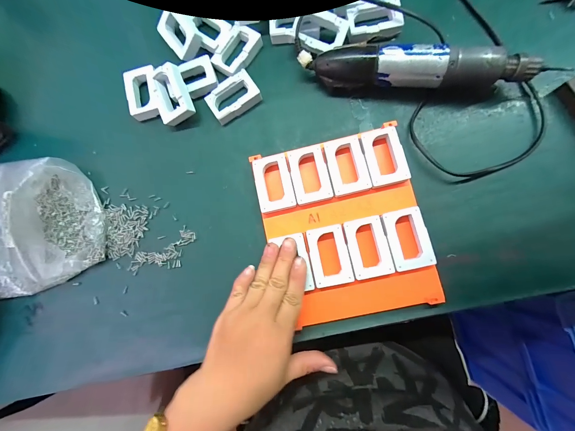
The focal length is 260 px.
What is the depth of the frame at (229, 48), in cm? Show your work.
Edges: (253, 29), (220, 72)
True span ≈ 6.7 cm
Span in the image = √((253 − 220)² + (72 − 29)²) = 54 px
Distance = focal length × true span ÷ span in the image = 260 × 6.7 ÷ 54 = 32.3 cm
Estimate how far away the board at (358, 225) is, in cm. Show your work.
Edges: (327, 141), (371, 314)
True span ≈ 19.1 cm
Span in the image = √((371 − 327)² + (314 − 141)²) = 179 px
Distance = focal length × true span ÷ span in the image = 260 × 19.1 ÷ 179 = 27.7 cm
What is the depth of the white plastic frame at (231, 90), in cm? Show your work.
Edges: (211, 111), (254, 83)
True span ≈ 6.2 cm
Span in the image = √((254 − 211)² + (111 − 83)²) = 51 px
Distance = focal length × true span ÷ span in the image = 260 × 6.2 ÷ 51 = 31.6 cm
